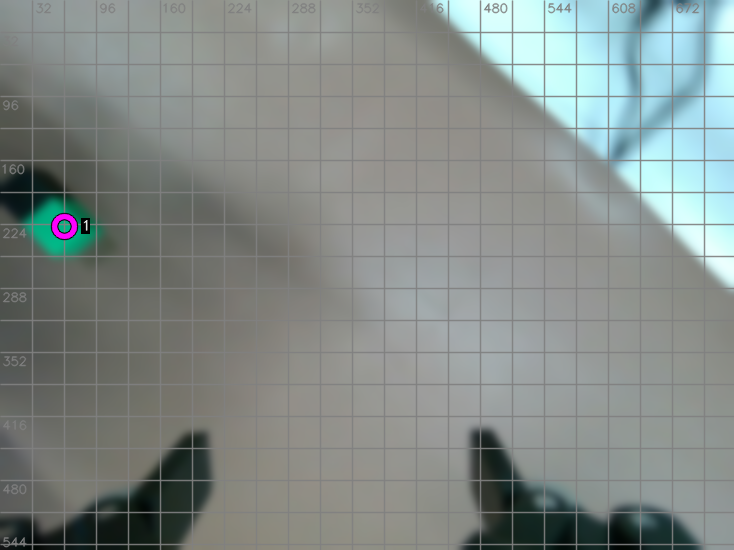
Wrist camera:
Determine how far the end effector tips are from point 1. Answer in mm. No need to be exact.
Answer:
about 323 millimetres
